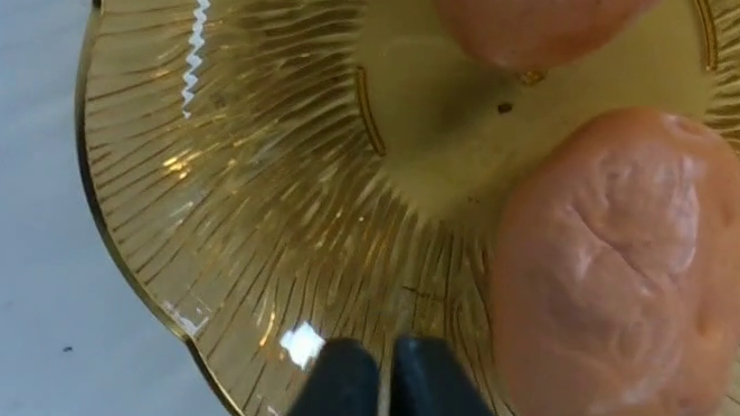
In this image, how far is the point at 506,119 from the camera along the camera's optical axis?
0.962ft

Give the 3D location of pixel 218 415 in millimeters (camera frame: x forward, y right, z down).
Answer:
(315, -47, 64)

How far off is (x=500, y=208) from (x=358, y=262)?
0.04 metres

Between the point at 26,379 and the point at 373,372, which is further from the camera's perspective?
the point at 26,379

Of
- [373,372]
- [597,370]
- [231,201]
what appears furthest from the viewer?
[231,201]

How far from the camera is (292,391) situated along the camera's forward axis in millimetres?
277

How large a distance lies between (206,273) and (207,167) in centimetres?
3.0

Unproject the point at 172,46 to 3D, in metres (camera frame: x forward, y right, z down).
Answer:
(0.274, -0.054, -0.044)

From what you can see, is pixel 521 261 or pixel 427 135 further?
pixel 427 135

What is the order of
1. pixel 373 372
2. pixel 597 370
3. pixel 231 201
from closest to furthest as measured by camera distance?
pixel 373 372, pixel 597 370, pixel 231 201

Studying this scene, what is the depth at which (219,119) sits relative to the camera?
0.28m

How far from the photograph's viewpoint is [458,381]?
102mm

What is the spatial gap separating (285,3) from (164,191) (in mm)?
63

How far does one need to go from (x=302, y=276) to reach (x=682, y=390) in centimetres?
10.9

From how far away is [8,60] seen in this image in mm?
300

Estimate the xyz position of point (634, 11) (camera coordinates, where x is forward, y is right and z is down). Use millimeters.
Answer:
(241, 63, -47)

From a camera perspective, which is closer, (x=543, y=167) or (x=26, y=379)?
(x=543, y=167)

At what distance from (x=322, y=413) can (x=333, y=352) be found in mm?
16

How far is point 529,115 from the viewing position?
0.961ft

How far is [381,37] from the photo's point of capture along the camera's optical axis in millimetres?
290

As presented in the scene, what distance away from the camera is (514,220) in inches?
9.82

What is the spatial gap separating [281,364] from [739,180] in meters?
0.13

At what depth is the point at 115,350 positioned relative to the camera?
12.30 inches
